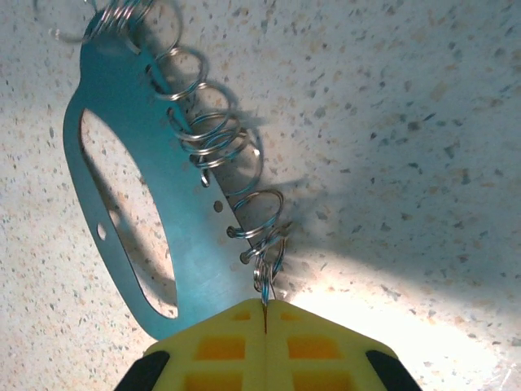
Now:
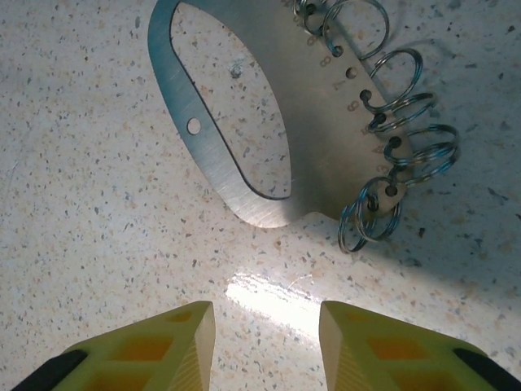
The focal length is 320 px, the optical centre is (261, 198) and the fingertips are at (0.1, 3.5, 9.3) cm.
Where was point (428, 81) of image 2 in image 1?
[310, 185]
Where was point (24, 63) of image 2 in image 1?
out of view
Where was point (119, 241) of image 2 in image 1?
[76, 335]
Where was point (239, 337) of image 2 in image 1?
out of view
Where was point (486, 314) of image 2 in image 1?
out of view
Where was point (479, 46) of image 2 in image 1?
[349, 152]
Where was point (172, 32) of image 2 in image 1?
[82, 141]
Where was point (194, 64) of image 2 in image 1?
[107, 172]
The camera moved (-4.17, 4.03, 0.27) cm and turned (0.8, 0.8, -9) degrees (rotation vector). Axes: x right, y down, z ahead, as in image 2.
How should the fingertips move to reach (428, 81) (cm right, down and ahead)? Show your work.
Same point in image 1: (310, 185)
Lens distortion: small
With the camera's turn undone = (310, 185) rotated by (-0.8, -0.8, 9) degrees = (307, 197)
Disparity in x = 307 − 428 = -121 px
Pixels from centre = 307 − 261 = 46 px
Depth = (focal length × move right − pixels from centre × move ahead) / disparity = (320 × (-4.17) − 46 × 0.27) / (-121) = (-1334.4 − 12.42) / (-121) = -1346.82 / (-121) = 11.1 cm
Right of the camera = (x − centre x) × depth / focal length = (428 − 261) × 11.1 / 320 = 5.8 cm
Down from the camera = (y − centre y) × depth / focal length = (81 − 198) × 11.1 / 320 = -4.1 cm
From the fingertips = (right, down, depth) − fingertips = (5.8, -4.1, 11.1) − (0.1, 3.5, 9.3) = (5.7, -7.6, 1.8) cm
Between the fingers? no
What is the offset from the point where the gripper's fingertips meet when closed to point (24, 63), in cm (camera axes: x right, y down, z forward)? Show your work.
Same point in image 1: out of view, so can't triangulate
Depth ≈ 20.1 cm
Right of the camera ≈ -15.1 cm
Down from the camera ≈ -8.6 cm
From the fingertips = (right, down, depth) − fingertips = (-15.1, -8.6, 20.1) − (0.1, 3.5, 9.3) = (-15.2, -12.1, 10.8) cm
Between the fingers? no
